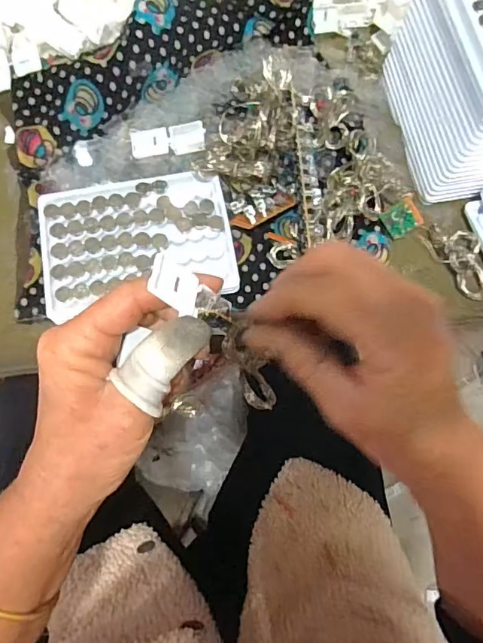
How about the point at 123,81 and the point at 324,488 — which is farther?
the point at 324,488

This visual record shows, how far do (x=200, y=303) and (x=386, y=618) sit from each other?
31.5cm

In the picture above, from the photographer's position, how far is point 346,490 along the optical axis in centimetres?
44.8

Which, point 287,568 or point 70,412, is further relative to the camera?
point 287,568

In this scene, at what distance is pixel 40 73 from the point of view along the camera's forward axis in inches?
14.22

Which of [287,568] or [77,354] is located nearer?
[77,354]

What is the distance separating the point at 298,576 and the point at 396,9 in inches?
18.01

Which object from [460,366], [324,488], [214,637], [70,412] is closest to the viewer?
[70,412]

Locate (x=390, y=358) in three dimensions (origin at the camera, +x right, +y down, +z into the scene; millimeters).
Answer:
(59, 15, 191)

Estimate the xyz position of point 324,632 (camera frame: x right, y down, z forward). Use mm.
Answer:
(59, 221, 345)

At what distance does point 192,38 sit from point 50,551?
0.352 m

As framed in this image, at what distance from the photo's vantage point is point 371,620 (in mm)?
374

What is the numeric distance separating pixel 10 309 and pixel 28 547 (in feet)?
0.567

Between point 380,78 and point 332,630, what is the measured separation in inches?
16.90

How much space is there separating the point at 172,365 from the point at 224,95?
25.9cm

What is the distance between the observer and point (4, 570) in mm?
229

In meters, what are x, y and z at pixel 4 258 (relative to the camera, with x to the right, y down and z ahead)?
(-0.172, -0.046, 0.352)

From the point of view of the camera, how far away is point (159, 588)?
0.395 m

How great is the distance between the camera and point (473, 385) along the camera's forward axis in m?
1.011

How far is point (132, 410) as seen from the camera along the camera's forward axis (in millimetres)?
225

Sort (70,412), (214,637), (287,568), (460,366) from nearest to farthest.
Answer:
(70,412), (214,637), (287,568), (460,366)

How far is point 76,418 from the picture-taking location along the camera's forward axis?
0.221 meters

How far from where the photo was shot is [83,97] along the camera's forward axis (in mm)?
353
